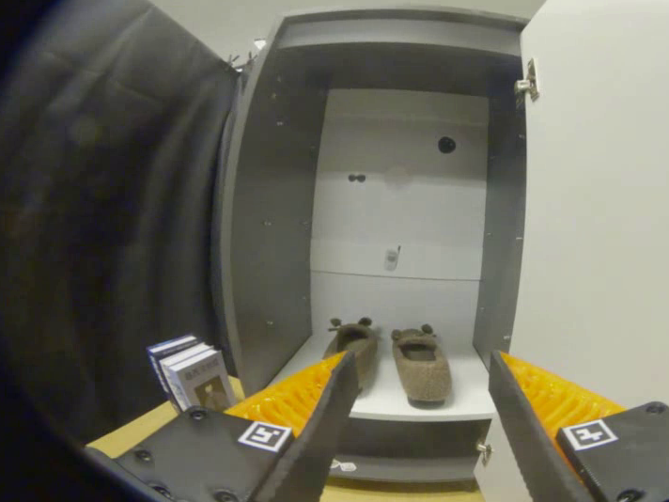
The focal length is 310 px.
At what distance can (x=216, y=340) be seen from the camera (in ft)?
3.54

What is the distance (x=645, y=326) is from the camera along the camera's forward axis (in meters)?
0.11

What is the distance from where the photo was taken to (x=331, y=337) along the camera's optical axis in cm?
64.0

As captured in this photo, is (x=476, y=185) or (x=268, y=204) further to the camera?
(x=476, y=185)

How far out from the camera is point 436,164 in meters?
0.58

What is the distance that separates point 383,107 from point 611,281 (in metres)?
0.60

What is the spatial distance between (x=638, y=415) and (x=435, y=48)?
0.47 m

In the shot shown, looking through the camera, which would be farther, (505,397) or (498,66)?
(498,66)

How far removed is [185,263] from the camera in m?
0.98

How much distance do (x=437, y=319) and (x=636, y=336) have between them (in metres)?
0.48

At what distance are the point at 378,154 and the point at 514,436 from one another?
611 mm

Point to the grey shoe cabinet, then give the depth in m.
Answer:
(397, 196), 0.602 m

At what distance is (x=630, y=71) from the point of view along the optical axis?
99 mm

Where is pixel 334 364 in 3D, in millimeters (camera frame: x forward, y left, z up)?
(142, 3, -62)

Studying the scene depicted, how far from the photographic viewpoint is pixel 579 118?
17.9 centimetres

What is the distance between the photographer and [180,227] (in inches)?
38.05

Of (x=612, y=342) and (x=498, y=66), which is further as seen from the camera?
(x=498, y=66)

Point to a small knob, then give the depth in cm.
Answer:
[484,451], 33.2 cm

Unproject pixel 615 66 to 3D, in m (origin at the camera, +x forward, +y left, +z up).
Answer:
(0.112, -0.189, 0.161)
